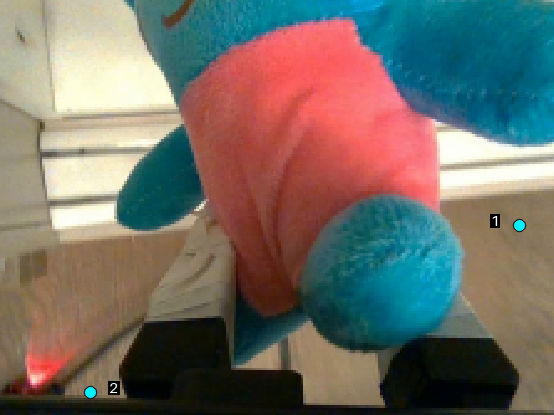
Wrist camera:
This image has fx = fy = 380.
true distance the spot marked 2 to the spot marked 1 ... 54.1 cm.
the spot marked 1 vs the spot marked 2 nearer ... The spot marked 2.
